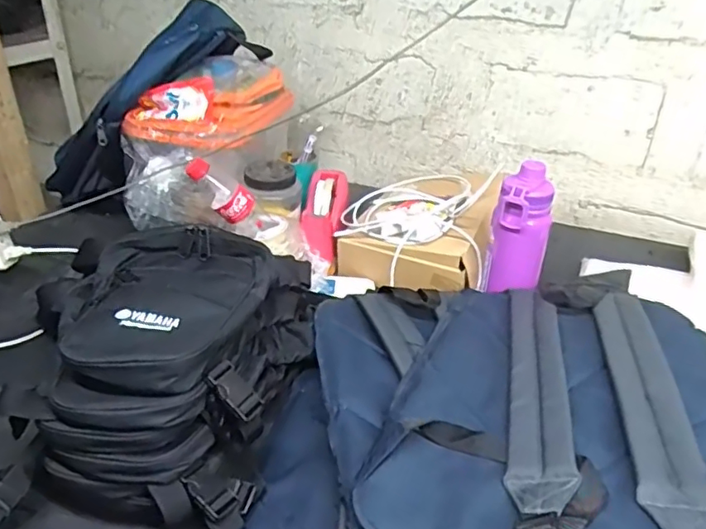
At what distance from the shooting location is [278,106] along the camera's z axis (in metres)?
1.073

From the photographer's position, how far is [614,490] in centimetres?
45.2

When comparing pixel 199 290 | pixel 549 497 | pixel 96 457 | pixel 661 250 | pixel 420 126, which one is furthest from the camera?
pixel 420 126

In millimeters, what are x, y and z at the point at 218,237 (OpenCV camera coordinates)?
(-161, -32, 696)

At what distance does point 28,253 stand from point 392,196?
0.590 meters

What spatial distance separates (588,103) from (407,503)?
0.858m

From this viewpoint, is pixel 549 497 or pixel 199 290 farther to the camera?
pixel 199 290

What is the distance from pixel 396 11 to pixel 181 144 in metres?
0.518

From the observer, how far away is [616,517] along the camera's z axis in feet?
1.403

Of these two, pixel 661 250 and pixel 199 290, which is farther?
pixel 661 250

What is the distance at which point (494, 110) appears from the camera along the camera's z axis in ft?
3.741

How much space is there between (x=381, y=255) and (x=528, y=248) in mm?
235

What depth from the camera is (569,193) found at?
1.143m

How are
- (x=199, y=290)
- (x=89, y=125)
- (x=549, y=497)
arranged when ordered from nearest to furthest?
(x=549, y=497)
(x=199, y=290)
(x=89, y=125)

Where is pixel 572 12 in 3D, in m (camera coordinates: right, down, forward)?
(0.381, -0.437, 1.009)

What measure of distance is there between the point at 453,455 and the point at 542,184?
402mm

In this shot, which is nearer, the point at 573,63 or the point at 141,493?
the point at 141,493

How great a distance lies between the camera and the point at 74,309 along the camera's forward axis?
2.071 ft

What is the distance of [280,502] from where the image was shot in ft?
1.838

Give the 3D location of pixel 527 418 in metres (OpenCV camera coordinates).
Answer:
(0.158, 0.140, 0.526)

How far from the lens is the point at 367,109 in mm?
1251

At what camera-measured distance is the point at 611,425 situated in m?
0.527

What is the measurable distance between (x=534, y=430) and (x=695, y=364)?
0.225 m
